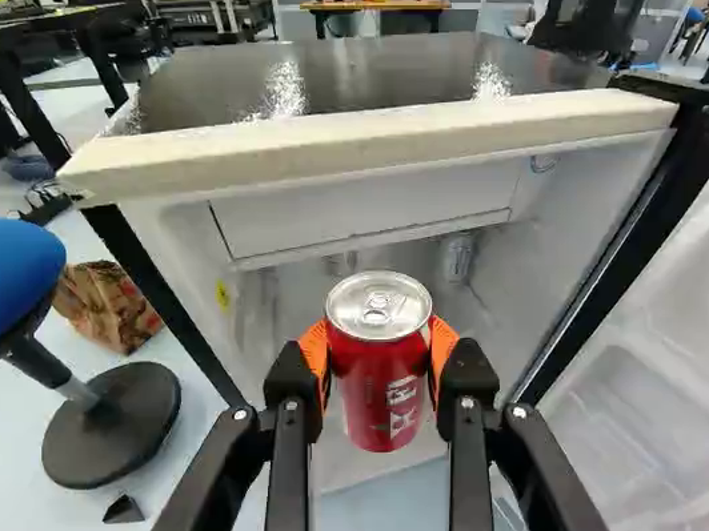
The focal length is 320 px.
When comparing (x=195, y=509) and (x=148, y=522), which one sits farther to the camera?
(x=148, y=522)

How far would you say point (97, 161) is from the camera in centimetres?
19.2

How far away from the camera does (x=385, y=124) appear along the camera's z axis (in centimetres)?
21.4

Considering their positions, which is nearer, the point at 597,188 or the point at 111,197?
the point at 111,197

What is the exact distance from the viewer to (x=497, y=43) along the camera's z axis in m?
0.425

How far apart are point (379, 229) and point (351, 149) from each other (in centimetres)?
16.1

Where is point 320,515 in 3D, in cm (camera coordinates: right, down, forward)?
(-7.2, 54.0, 67.0)

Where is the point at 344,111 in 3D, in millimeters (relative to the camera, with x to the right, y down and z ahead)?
(-7, -114, 239)

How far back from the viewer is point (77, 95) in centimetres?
334.3

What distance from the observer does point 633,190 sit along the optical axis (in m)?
0.281

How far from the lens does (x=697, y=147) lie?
0.230 metres

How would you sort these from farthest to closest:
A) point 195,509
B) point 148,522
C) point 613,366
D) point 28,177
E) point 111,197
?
point 28,177 → point 148,522 → point 613,366 → point 111,197 → point 195,509

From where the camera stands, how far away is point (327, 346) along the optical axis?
0.167 meters

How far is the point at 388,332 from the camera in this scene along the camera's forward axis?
0.491 feet

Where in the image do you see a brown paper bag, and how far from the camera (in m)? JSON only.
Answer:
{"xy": [107, 304], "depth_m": 0.930}

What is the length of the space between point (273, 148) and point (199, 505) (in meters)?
0.174

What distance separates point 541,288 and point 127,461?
0.910 meters

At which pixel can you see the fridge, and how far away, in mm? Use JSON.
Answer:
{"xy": [377, 144], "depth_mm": 208}

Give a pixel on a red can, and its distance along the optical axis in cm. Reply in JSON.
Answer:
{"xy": [380, 389], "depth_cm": 16.2}

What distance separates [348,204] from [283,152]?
12.9cm
